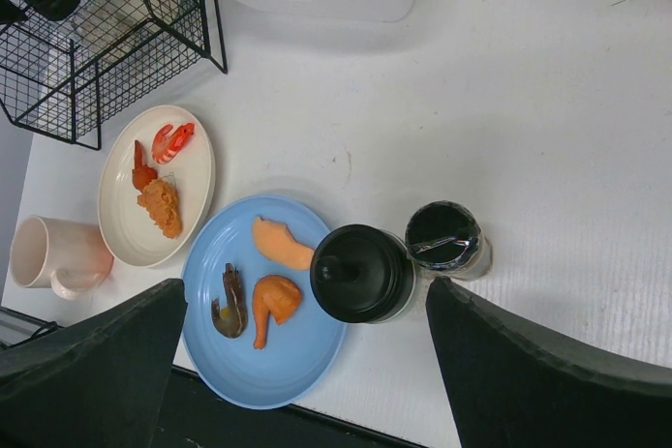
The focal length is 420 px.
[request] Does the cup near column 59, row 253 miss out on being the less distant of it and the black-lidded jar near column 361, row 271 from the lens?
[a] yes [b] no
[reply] [a] yes
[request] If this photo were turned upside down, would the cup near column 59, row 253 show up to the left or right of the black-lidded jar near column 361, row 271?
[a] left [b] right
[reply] [b] right
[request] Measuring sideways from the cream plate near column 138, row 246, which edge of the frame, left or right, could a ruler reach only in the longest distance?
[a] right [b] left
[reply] [a] right
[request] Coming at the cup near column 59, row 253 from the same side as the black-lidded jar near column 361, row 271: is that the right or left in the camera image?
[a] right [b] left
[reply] [a] right
